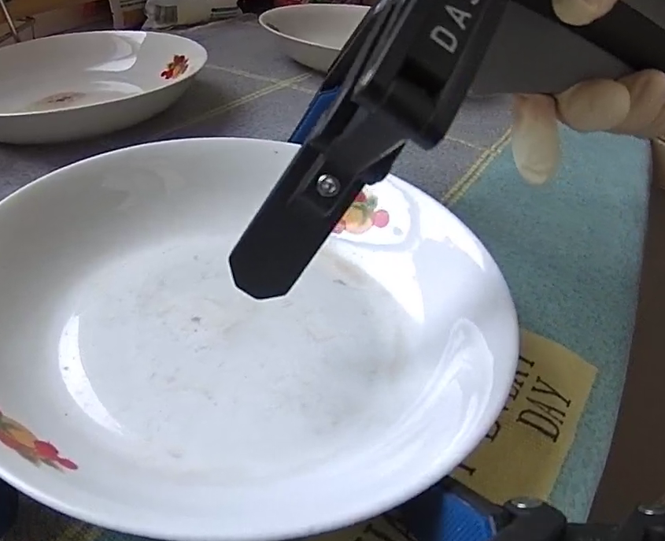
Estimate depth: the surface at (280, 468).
5.7 inches

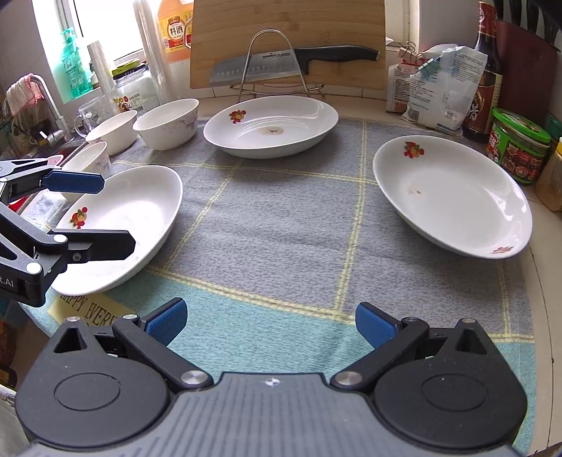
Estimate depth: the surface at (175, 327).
4.6 inches

